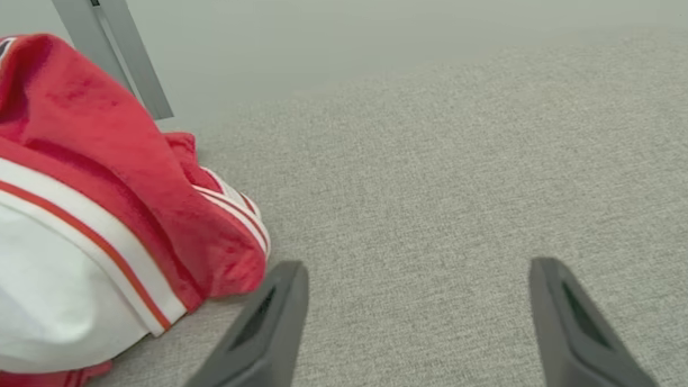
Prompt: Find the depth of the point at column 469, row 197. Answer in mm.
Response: 285 millimeters.

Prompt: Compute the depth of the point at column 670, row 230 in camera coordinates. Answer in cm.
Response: 24.0 centimeters.

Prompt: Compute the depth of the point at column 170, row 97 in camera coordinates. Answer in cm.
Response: 77.5 centimeters.

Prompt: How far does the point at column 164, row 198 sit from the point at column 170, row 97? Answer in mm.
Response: 589 millimeters.

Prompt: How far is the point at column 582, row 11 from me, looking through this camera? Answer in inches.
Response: 30.2 inches.

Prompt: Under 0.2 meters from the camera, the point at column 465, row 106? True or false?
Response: False.

